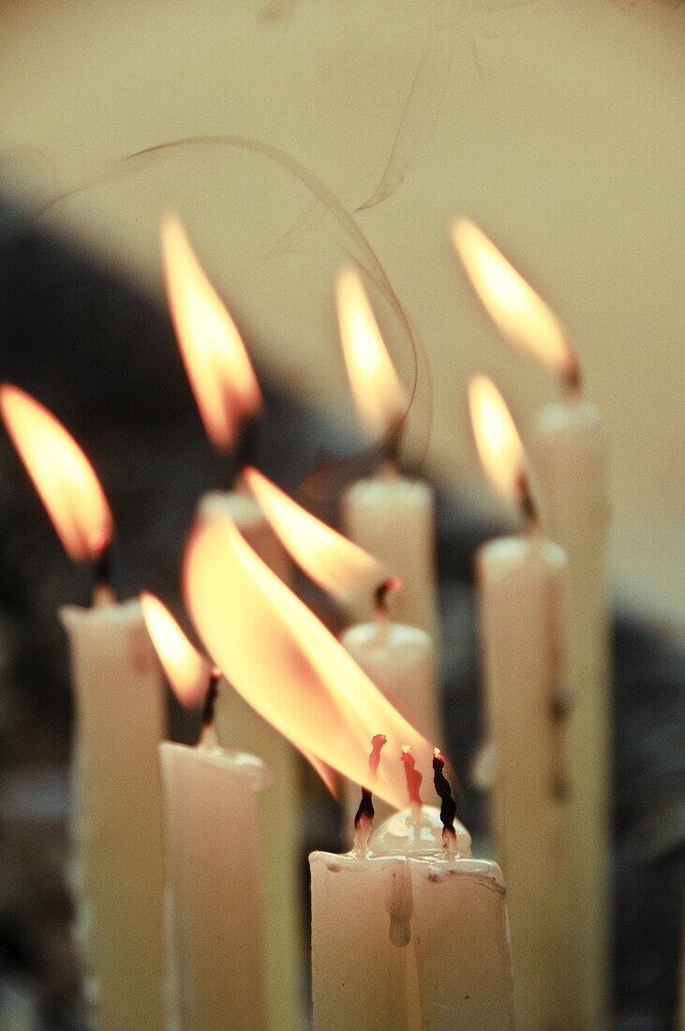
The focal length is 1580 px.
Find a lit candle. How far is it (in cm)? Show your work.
Location: (589, 604)
Edge pixels: (472, 226), (602, 1023)
Apparent size = √((602 - 472)² + (1023 - 226)²) = 808 px
Actual size ≈ 18.0 cm
Distance from the camera = focal length × actual size / apparent size = 1580 × 18.0 / 808 = 35.2 cm
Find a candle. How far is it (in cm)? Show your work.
Location: (388, 492)
Edge pixels: (349, 269), (435, 640)
Apparent size = √((435 - 349)² + (640 - 269)²) = 381 px
Actual size ≈ 8.2 cm
Distance from the camera = focal length × actual size / apparent size = 1580 × 8.2 / 381 = 34.0 cm
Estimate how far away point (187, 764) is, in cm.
24.7
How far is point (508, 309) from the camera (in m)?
0.353
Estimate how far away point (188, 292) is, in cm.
33.0
